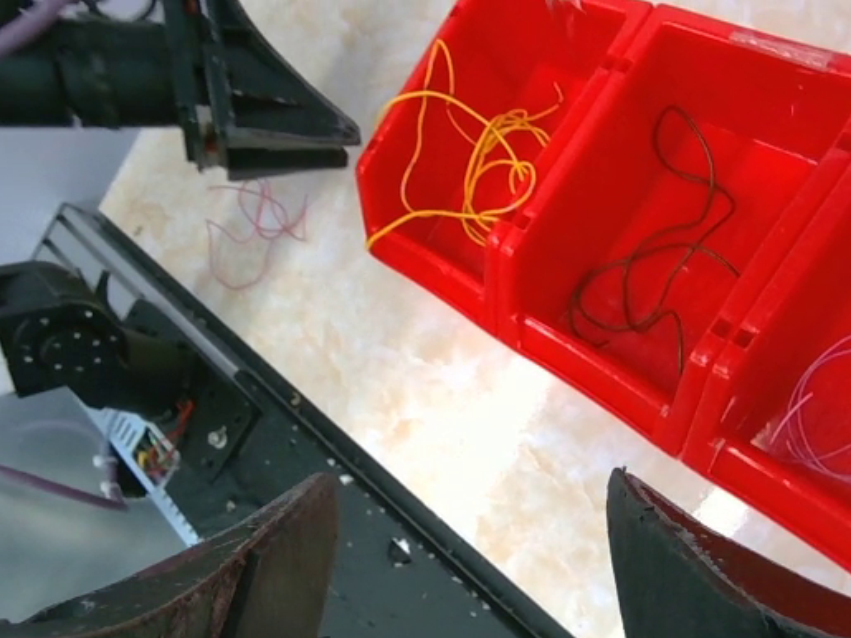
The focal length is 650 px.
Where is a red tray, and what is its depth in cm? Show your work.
Position in the image: (780, 109)
Edges: (566, 379), (771, 38)
Span in the image = √((771 - 566)² + (379 - 38)²) = 398 px
Real span ≈ 17.7 cm
Depth = focal length · real span / span in the image = 650 · 17.7 / 398 = 28.9 cm
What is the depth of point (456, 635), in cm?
37.2
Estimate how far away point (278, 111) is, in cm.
37.5
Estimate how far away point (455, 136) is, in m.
0.412
